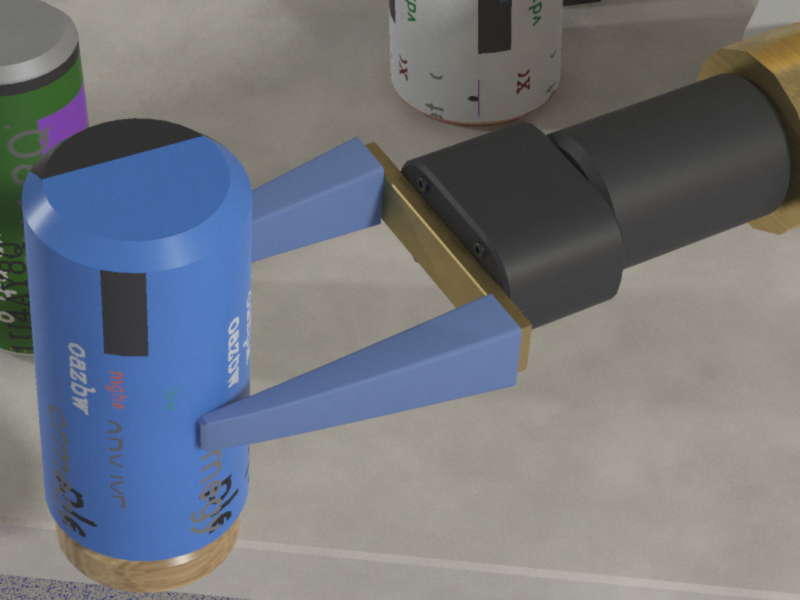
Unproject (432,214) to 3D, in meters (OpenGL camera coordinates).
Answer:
(0.010, 0.027, -0.762)

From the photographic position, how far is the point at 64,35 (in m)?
0.862

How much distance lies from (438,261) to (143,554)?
128 millimetres

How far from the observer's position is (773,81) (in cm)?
78.6

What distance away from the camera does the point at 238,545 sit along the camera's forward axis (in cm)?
85.6

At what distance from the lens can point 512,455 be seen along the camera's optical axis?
886 millimetres

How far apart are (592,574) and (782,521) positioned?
72 millimetres

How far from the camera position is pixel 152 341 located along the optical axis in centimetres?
67.2

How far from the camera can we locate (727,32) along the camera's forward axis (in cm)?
109.5

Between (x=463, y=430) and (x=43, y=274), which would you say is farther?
(x=463, y=430)

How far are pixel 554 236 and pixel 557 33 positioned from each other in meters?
0.306

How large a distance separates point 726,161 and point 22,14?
0.865 ft

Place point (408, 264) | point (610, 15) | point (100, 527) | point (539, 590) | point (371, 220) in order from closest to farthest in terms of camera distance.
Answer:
point (100, 527), point (371, 220), point (539, 590), point (408, 264), point (610, 15)

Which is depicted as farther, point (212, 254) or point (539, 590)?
point (539, 590)

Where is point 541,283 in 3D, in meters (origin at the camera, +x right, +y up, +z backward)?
(0.043, 0.005, -0.743)

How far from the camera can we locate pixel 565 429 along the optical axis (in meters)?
0.896

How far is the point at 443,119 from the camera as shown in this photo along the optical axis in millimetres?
1039

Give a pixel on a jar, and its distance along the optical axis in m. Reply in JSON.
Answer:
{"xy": [140, 346], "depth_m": 0.673}
